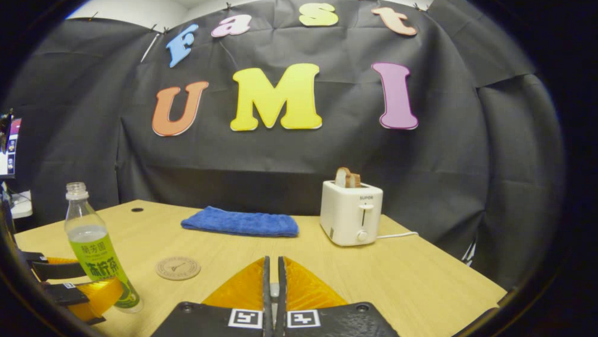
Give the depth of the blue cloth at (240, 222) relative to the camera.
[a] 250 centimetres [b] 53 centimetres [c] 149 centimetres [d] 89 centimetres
[b]
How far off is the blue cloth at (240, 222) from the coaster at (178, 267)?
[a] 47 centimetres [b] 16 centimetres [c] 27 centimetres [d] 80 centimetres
[c]
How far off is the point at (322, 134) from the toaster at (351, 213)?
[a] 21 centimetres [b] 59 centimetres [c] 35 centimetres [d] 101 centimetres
[c]
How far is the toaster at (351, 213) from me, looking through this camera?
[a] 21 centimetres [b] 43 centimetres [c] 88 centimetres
[b]
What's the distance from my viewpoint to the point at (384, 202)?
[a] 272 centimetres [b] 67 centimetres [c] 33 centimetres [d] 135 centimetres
[b]
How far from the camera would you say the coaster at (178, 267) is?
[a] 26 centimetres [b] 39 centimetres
[a]
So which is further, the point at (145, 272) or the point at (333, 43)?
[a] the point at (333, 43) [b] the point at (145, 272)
[a]
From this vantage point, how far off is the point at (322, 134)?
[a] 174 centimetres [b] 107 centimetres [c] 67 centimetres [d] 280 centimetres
[c]
